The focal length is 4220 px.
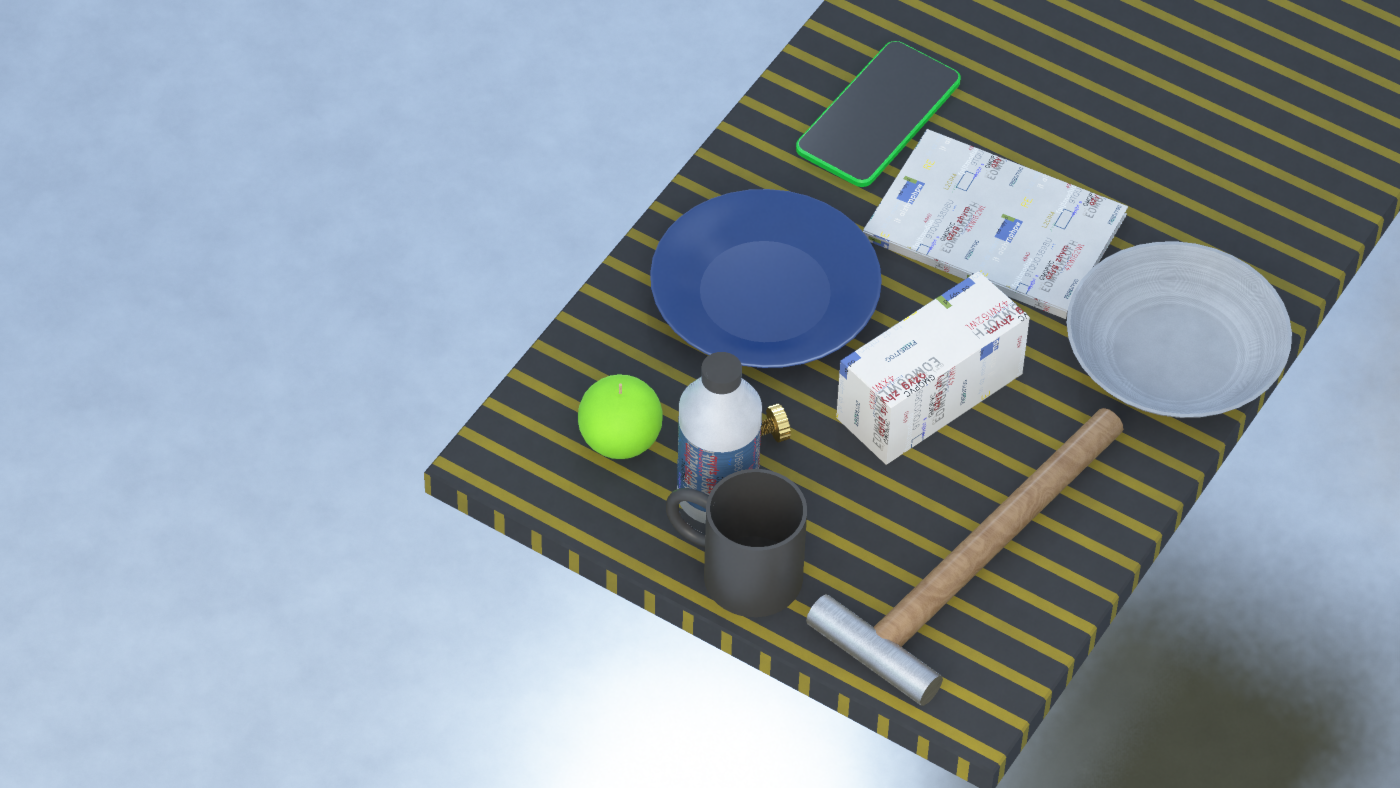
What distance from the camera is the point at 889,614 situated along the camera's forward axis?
10.345ft

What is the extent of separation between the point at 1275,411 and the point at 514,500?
52.38 inches

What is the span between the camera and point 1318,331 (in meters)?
4.413

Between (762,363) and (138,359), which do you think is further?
(138,359)

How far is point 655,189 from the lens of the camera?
14.817 ft

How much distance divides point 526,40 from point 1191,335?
146.4cm

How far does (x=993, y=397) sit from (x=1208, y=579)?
96.5cm

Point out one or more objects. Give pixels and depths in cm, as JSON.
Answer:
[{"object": "hammer", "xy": [957, 569], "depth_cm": 317.7}, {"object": "bottle", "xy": [717, 428], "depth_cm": 314.0}]

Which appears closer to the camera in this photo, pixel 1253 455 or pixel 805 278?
pixel 805 278

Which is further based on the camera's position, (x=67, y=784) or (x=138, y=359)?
(x=138, y=359)

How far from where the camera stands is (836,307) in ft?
11.001

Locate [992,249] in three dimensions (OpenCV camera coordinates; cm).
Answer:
(23.5, -11.6, 338.9)

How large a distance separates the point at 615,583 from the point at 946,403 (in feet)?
0.968

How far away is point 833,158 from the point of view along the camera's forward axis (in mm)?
3448

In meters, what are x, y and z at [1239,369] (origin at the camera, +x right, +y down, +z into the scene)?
(0.425, -0.019, 3.323)

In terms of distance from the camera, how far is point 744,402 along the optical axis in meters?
3.142

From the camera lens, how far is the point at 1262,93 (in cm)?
351.1

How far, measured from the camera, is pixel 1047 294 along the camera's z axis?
336.1cm
